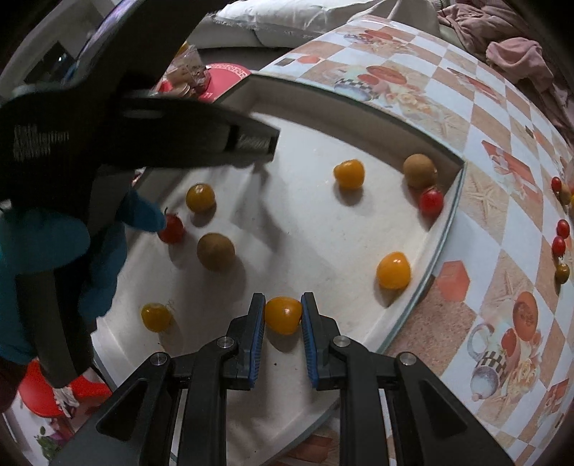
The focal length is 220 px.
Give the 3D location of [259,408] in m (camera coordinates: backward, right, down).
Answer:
(-0.118, -0.015, 0.109)

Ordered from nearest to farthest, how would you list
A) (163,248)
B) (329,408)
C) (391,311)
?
(329,408), (391,311), (163,248)

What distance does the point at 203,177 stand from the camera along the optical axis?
17.9 cm

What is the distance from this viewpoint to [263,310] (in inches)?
4.16

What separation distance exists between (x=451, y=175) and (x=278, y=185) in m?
0.135

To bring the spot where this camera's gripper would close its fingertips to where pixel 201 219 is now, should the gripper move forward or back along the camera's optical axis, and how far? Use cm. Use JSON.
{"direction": "forward", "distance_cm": 3.6}

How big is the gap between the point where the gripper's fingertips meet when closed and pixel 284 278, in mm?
19

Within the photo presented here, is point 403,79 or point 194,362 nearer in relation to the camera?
point 194,362

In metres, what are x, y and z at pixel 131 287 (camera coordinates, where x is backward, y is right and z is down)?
(-0.161, -0.134, 0.038)

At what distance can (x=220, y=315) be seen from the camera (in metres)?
0.140

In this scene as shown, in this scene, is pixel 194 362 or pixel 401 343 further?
pixel 401 343

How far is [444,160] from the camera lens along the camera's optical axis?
0.393ft

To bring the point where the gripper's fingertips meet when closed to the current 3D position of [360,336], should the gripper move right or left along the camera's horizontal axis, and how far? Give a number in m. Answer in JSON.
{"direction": "right", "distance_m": 0.047}

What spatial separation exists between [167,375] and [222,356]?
0.83 inches

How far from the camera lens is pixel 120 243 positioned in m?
0.079

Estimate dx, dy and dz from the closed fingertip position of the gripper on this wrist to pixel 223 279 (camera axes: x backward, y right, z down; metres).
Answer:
(-0.017, -0.041, -0.013)

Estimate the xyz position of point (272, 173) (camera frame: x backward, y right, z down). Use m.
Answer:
(-0.167, -0.007, -0.056)

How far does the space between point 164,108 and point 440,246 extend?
0.133 metres

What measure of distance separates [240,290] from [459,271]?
0.159 meters

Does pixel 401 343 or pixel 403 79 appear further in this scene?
pixel 403 79

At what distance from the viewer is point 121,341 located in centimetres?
14.9

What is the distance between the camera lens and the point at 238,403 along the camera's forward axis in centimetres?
12.0

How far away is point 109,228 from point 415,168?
18.1 cm

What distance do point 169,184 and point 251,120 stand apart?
150 mm

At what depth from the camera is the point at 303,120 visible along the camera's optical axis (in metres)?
0.180

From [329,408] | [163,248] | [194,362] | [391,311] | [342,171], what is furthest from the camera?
[163,248]

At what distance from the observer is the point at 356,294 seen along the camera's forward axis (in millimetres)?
130
